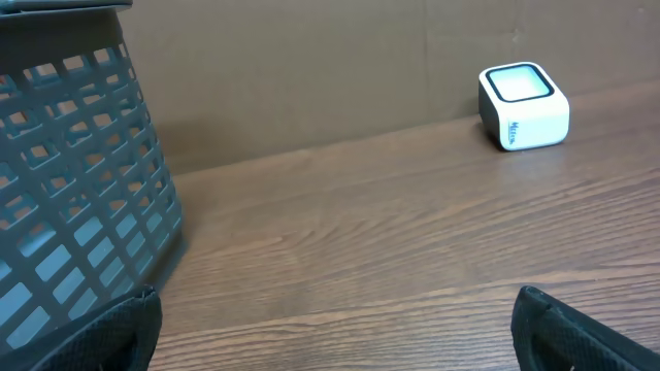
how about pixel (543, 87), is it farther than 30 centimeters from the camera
Yep
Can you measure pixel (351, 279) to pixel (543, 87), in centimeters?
Approximately 37.8 centimeters
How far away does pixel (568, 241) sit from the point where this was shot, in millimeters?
Approximately 304 millimeters
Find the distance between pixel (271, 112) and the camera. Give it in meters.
Approximately 0.612 meters
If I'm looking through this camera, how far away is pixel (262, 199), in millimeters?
Approximately 497 millimeters
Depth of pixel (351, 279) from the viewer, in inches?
Approximately 12.7 inches
